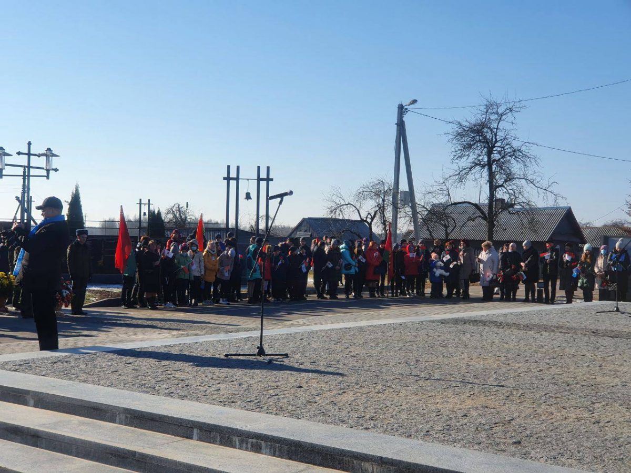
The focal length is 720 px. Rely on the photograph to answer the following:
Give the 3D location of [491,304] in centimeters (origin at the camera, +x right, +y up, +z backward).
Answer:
(472, -181, -1931)

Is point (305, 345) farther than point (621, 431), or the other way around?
point (305, 345)

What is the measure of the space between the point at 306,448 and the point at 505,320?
9.95 metres

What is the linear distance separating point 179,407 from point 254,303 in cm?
1330

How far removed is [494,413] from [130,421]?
3100 millimetres

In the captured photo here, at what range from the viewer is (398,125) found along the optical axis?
94.3 feet

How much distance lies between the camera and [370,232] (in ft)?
152

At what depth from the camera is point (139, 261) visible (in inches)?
685

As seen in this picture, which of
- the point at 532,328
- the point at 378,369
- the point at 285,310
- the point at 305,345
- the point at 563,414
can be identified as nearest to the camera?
the point at 563,414

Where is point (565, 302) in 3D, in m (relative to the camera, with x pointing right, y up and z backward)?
(7.57, -2.00, -21.89)

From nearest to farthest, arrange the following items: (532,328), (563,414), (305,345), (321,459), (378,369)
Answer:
(321,459)
(563,414)
(378,369)
(305,345)
(532,328)

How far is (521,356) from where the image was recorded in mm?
9586

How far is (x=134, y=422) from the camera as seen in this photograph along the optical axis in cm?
609

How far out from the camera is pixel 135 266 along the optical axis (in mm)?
18234

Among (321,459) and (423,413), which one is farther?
(423,413)

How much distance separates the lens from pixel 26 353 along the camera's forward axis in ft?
30.4

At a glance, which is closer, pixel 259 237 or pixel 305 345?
pixel 305 345

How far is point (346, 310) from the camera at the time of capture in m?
18.1

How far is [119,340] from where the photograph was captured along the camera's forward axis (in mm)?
11281

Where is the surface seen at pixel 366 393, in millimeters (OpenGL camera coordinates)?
(496, -1517, -6977)

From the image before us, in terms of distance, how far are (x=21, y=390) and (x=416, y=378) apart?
404 cm

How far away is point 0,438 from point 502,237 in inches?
2467

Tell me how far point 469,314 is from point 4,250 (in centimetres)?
1186
